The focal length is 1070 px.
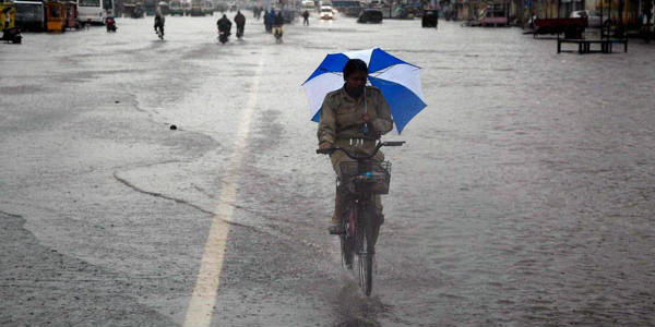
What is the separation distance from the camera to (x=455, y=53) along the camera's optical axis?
127 feet

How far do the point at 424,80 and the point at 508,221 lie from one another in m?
16.2

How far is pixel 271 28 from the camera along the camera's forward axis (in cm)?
6844

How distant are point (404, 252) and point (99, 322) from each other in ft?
8.35

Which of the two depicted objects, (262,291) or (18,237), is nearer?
(262,291)

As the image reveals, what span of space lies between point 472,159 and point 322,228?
406 cm

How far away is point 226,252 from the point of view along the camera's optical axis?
7590 mm

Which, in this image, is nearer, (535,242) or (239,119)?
(535,242)

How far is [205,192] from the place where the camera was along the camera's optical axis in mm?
10000

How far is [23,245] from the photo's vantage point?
7723 mm

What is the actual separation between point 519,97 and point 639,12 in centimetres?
4947

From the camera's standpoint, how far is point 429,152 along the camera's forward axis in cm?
1275

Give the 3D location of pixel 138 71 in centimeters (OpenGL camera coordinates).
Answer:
(-496, 241, -2806)

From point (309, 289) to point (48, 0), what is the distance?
6199 cm

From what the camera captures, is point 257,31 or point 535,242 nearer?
point 535,242

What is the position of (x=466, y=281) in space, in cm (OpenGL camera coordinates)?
(88, -75, -679)

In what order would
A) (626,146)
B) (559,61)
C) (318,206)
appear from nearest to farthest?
(318,206)
(626,146)
(559,61)

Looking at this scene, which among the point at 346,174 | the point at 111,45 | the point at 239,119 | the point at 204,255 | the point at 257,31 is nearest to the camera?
the point at 346,174

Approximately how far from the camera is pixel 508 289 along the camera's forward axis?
659cm

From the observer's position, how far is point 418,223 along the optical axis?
8648 millimetres

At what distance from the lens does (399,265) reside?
7.23 metres

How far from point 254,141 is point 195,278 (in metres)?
6.99

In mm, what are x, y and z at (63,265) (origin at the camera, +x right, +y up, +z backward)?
(-1755, -679, -7137)
